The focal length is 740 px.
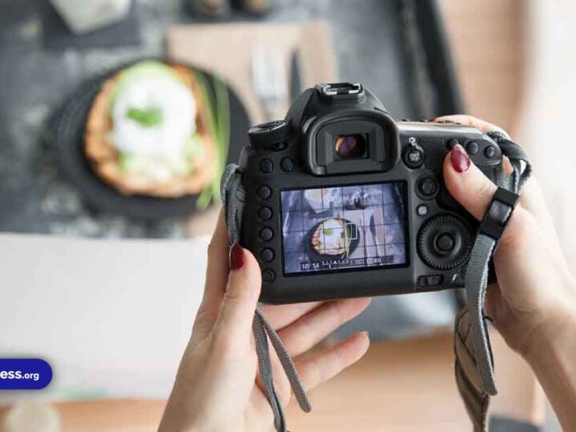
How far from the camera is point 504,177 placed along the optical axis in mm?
568

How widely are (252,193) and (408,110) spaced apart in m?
0.65

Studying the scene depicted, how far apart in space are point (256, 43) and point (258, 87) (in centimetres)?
8

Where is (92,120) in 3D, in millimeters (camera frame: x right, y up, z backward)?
(-278, 136, -1073)

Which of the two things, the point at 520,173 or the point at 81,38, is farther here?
the point at 81,38

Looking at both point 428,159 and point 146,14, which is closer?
point 428,159

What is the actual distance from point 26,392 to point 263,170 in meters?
0.37

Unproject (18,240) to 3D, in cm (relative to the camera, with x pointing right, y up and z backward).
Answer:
(-25, -2, -70)

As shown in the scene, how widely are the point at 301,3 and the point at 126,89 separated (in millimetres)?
324

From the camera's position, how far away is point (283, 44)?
1.15 m

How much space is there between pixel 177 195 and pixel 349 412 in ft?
1.38

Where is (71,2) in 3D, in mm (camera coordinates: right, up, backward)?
(-315, 310, -1096)

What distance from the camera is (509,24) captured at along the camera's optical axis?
3.84 ft

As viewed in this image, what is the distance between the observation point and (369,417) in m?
0.78

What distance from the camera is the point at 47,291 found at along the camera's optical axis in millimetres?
715

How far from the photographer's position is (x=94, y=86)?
109 cm

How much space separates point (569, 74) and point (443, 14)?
0.22 meters

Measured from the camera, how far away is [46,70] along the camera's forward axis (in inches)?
44.8

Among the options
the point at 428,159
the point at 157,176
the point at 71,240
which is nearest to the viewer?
the point at 428,159

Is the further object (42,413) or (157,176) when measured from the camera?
(157,176)

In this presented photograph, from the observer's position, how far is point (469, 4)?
3.88 ft

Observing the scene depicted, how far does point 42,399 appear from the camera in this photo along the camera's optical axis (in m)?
0.73

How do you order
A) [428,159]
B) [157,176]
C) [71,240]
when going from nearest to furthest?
[428,159], [71,240], [157,176]
